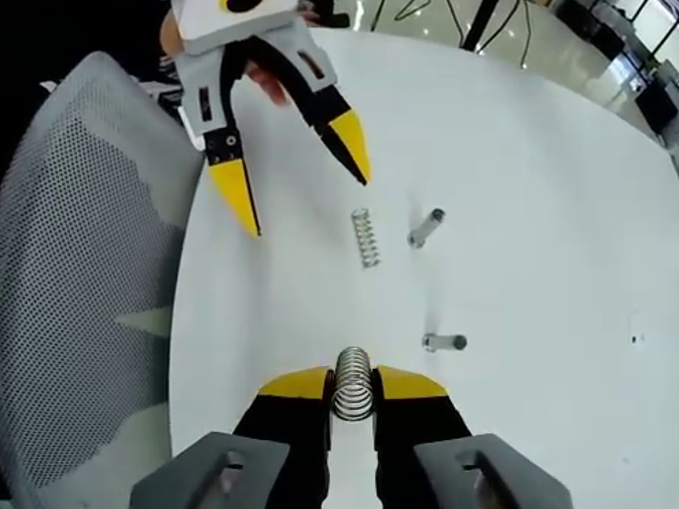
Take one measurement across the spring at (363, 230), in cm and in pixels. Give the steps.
Physical span ≈ 5.6 cm
Edge pixels: (358, 209), (372, 266)
Apparent span = sqrt((372 - 358)^2 + (266 - 209)^2) = 59 px
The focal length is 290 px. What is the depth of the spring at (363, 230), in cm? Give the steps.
Distance from the camera = focal length * physical span / apparent span = 290 * 5.6 / 59 = 27.5 cm
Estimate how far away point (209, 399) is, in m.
0.205
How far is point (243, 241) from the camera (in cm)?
25.5
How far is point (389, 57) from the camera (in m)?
0.360
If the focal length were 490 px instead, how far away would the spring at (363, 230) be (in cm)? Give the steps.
Distance from the camera = focal length * physical span / apparent span = 490 * 5.6 / 59 = 46.5 cm
